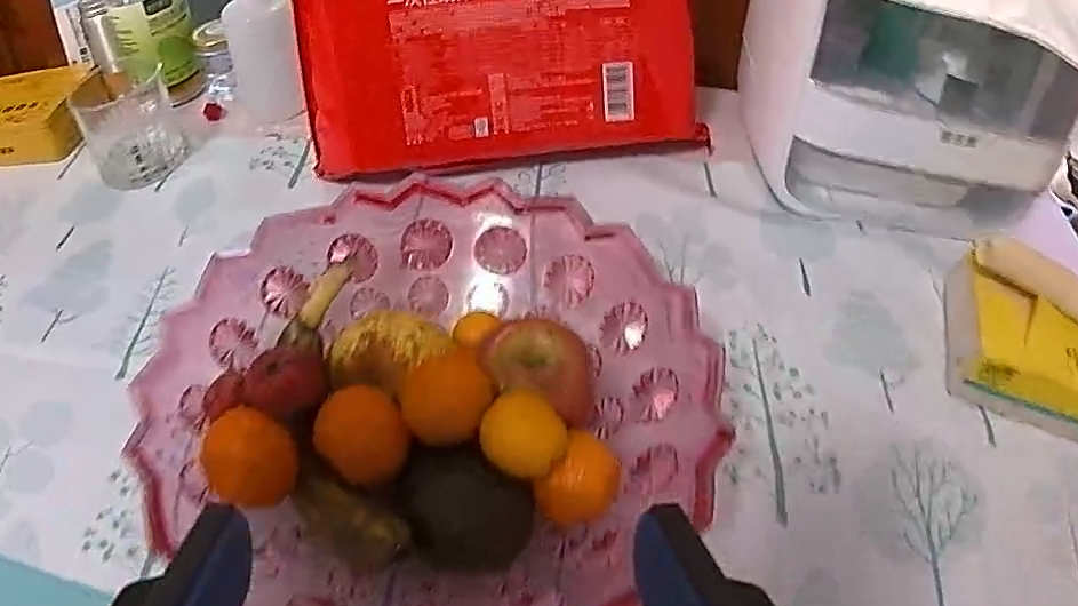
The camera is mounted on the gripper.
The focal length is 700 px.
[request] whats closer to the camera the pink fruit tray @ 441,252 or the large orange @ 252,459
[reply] The large orange.
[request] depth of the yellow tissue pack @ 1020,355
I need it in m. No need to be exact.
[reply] 0.31 m.
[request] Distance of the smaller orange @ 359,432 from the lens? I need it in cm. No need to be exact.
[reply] 29 cm.
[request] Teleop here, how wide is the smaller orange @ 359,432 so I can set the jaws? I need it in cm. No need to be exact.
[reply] 4 cm.
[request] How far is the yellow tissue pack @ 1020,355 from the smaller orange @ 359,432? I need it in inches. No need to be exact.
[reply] 15 in.
